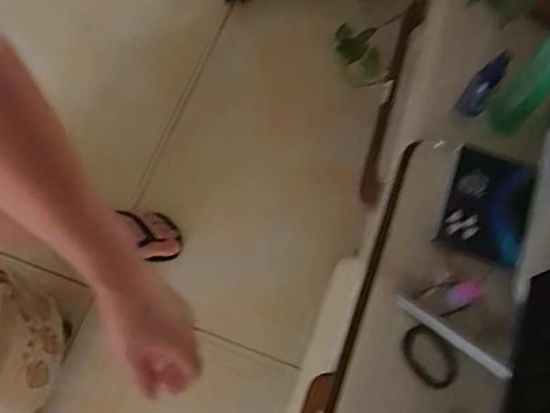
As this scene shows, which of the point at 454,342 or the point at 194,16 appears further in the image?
the point at 194,16

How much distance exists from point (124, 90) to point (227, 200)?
0.414 m

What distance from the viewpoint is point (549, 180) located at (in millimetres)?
526

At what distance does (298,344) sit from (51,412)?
17.24 inches

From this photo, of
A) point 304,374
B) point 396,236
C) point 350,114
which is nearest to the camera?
point 396,236

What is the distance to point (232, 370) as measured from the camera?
957 mm

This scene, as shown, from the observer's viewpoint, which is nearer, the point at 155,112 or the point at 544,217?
the point at 544,217

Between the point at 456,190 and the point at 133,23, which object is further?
the point at 133,23

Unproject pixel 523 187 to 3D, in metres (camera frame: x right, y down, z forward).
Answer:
(0.242, -0.019, 0.536)

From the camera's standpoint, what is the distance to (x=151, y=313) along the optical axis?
421 mm

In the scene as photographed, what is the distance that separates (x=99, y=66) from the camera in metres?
1.438

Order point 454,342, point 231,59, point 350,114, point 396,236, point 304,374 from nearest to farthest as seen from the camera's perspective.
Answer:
point 454,342 → point 396,236 → point 304,374 → point 350,114 → point 231,59

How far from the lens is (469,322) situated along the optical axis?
1.737 ft

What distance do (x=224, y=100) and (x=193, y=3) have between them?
0.245m

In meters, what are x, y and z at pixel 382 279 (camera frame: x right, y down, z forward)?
(0.104, 0.071, 0.535)

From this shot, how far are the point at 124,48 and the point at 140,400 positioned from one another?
88.7 cm

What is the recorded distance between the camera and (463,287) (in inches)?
19.80

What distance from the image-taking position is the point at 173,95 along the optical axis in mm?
1403

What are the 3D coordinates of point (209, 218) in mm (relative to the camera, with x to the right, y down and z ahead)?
(-161, 30, 1365)

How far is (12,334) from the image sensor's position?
2.402 feet

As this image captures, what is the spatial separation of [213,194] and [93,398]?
557mm

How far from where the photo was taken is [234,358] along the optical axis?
0.962m

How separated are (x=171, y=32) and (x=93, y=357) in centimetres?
80.1
